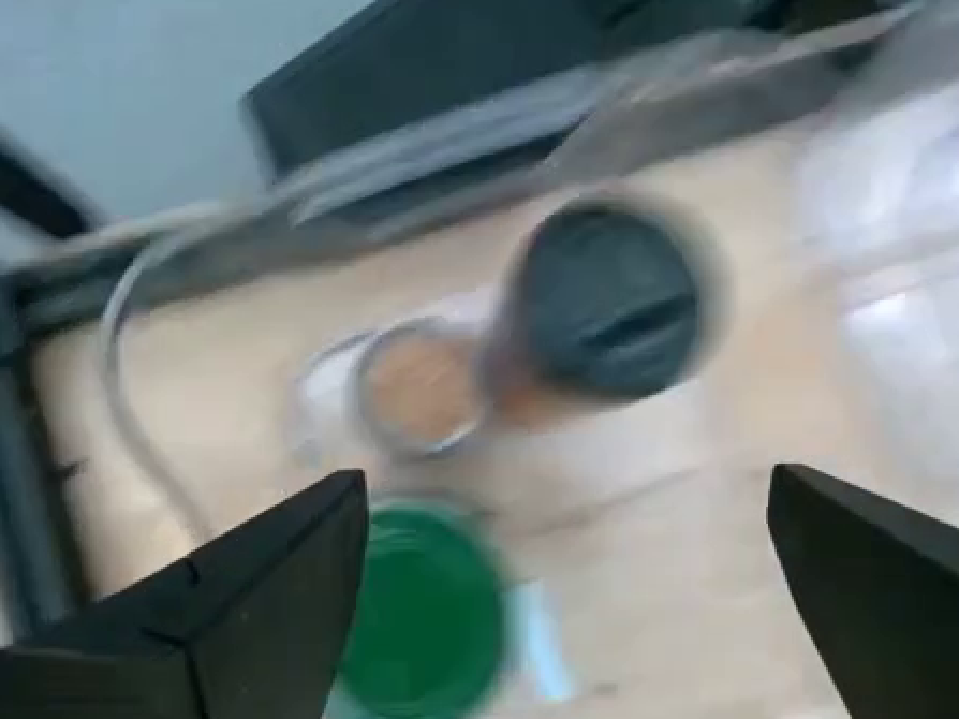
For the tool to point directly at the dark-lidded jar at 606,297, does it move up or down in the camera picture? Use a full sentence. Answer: In image space, the end effector points at the dark-lidded jar at 606,297 after moving up.
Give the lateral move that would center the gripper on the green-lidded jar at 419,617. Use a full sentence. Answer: The arm's lateral step to align the jaws with the green-lidded jar at 419,617 is 1.0 inches left.
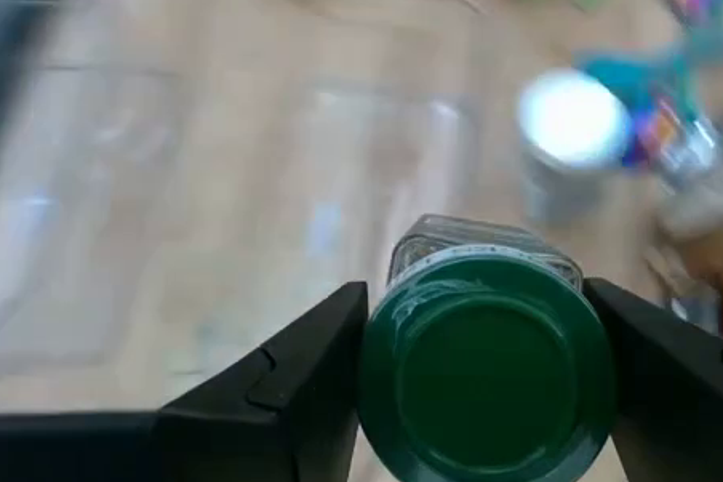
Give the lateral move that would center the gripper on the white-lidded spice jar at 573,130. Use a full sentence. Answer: The arm's lateral step to align the jaws with the white-lidded spice jar at 573,130 is 2.4 inches right.
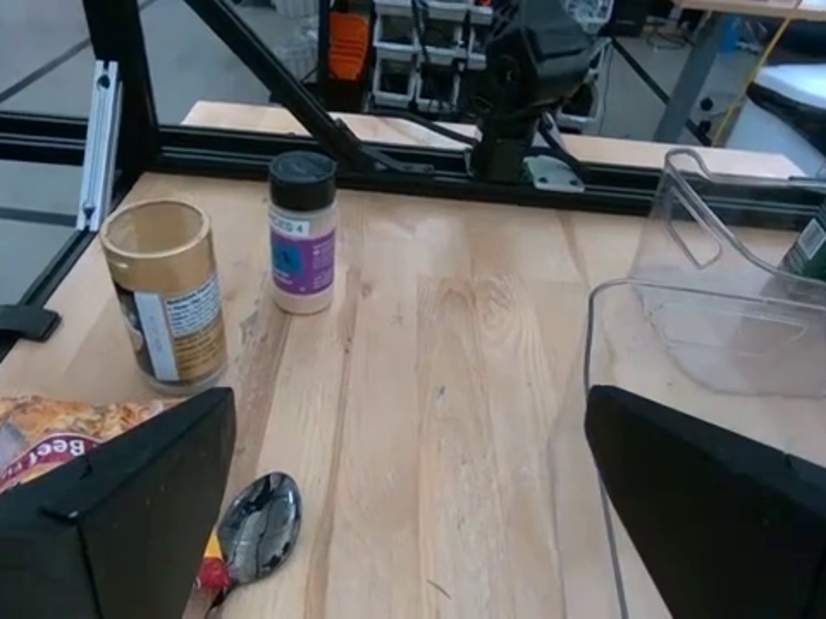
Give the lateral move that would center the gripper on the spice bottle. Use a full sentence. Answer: The arm's lateral step to align the jaws with the spice bottle is 1.8 inches left.
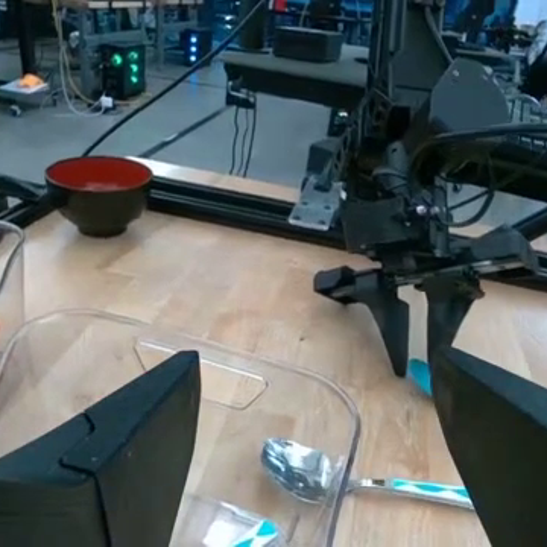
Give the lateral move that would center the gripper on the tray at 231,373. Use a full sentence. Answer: The arm's lateral step to align the jaws with the tray at 231,373 is 1.5 inches left.
